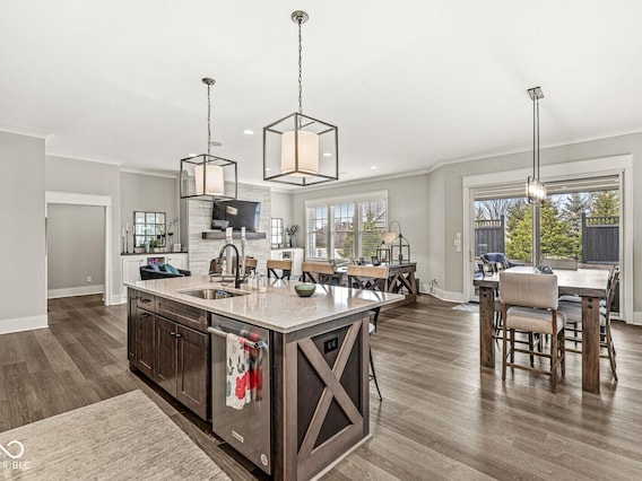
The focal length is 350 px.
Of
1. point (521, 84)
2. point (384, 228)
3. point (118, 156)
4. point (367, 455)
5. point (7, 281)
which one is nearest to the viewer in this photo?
point (367, 455)

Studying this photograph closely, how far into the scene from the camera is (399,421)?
245 cm

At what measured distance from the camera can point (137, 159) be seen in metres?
6.59

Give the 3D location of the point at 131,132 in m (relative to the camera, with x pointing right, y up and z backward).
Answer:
(-2.68, 1.53, -4.95)

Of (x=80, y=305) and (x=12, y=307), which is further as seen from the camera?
(x=80, y=305)

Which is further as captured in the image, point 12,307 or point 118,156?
point 118,156

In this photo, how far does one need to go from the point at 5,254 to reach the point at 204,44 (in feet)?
14.0

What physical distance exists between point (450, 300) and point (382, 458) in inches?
203

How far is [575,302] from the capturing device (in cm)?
366

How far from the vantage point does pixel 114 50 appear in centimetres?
279

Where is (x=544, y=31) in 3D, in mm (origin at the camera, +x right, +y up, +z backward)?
(1632, 1531, -2509)

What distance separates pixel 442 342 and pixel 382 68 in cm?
313

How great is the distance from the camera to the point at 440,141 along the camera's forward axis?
5.44 m

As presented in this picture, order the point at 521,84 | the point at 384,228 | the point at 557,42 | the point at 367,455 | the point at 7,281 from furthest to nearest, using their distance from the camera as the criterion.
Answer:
1. the point at 384,228
2. the point at 7,281
3. the point at 521,84
4. the point at 557,42
5. the point at 367,455

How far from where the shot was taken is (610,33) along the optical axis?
2543 mm

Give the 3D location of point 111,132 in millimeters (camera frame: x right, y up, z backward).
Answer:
(-2964, 1527, -4943)

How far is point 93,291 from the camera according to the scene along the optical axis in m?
8.10

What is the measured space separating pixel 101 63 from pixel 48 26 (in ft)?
1.72

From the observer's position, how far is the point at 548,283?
2.87 metres

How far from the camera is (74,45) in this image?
2.73m

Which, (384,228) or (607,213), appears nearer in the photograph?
(607,213)

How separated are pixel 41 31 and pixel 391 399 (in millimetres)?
3828

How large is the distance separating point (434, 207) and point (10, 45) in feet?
21.9
